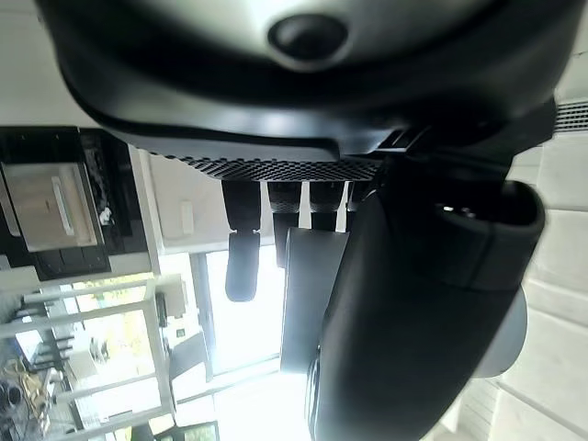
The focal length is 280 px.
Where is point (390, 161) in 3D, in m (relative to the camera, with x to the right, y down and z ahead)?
(0.019, -0.017, 0.065)

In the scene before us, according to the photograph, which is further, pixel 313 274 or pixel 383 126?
pixel 313 274

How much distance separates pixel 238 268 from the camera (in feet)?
0.51

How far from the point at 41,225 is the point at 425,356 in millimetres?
1269

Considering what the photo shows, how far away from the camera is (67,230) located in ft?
3.20

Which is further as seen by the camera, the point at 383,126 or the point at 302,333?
the point at 302,333

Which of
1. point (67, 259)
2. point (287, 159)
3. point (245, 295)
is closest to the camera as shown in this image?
point (287, 159)

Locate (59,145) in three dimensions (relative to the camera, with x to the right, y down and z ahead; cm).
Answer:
(-81.0, -28.3, 91.0)

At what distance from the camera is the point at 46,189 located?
0.92 metres

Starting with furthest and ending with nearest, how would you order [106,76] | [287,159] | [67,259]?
[67,259] > [287,159] > [106,76]

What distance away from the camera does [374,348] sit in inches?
2.83

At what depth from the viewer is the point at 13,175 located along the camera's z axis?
2.858 feet

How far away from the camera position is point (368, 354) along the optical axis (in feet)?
0.24

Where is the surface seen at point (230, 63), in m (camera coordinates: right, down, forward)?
(-0.013, -0.029, 0.048)

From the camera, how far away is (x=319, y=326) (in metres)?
0.12

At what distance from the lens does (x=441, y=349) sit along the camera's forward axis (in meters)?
0.07

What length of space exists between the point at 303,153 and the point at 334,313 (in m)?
0.05

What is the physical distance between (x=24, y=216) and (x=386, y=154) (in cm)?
127.0

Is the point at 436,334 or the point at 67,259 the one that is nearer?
the point at 436,334

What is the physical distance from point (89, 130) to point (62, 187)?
38.0cm

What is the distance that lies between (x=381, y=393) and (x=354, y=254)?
0.04m

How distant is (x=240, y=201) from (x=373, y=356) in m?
0.10

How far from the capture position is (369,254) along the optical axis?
6.7cm
